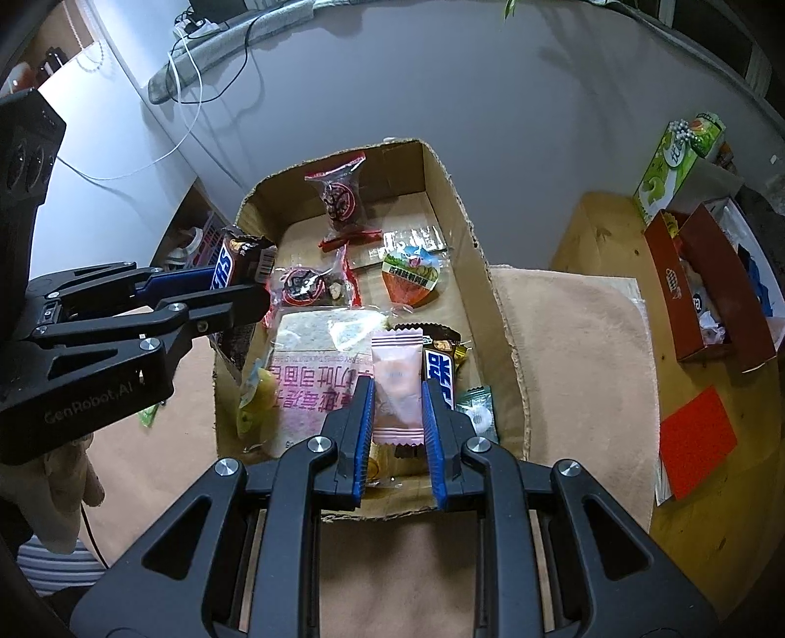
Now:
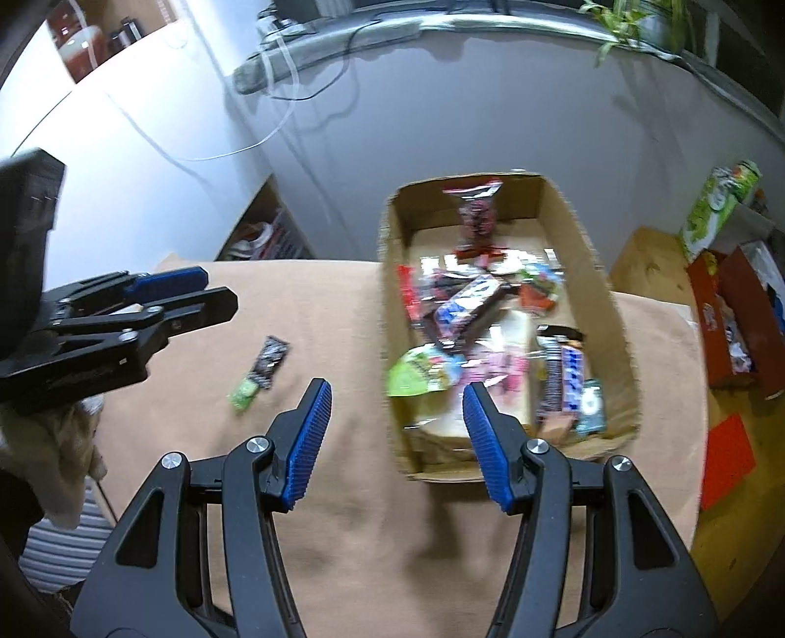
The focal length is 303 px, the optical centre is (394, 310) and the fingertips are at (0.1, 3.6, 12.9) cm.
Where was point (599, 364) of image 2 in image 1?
[488, 368]
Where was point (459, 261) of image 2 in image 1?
[324, 254]
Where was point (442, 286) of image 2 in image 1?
[291, 287]
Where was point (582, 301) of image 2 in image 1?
[466, 288]
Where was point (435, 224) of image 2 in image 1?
[308, 214]
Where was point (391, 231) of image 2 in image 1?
[244, 232]
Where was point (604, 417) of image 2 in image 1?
[497, 437]
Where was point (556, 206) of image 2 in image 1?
[434, 173]
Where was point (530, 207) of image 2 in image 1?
[415, 179]
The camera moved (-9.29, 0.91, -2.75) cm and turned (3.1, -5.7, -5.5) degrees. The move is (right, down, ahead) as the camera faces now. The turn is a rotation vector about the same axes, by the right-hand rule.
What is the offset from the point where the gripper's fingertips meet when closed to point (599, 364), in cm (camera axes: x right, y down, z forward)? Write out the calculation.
Match in image 1: (488, 368)
Lens distortion: too large to triangulate
Depth ≈ 20.1 cm
Right of the camera ≈ 16.6 cm
Down from the camera ≈ 4.4 cm
Offset = (right, down, depth) − fingertips = (16.6, 4.4, 20.1) − (0.1, 3.6, 12.9) = (16.5, 0.8, 7.2) cm
Would closing now pinch that exact spot? no
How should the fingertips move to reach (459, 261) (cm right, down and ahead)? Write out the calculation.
Match in image 1: (324, 254)
Lens distortion: small
Corrected for the turn = (324, 254) rotated by (-3.1, 5.7, 5.5) degrees = (360, 267)
Shift in x = 360 − 459 = -99 px
Pixels from centre = 360 − 394 = -34 px
Depth = (focal length × move right − pixels from centre × move ahead) ÷ shift = (303 × (-9.29) − (-34) × (-2.75)) ÷ (-99) = (-2814.87 − 93.5) ÷ (-99) = -2908.37 ÷ (-99) = 29.4 cm
Right of the camera ≈ 6.5 cm
Down from the camera ≈ -4.8 cm
Offset = (right, down, depth) − fingertips = (6.5, -4.8, 29.4) − (0.1, 3.6, 12.9) = (6.4, -8.4, 16.5) cm
Would closing now pinch that exact spot? no
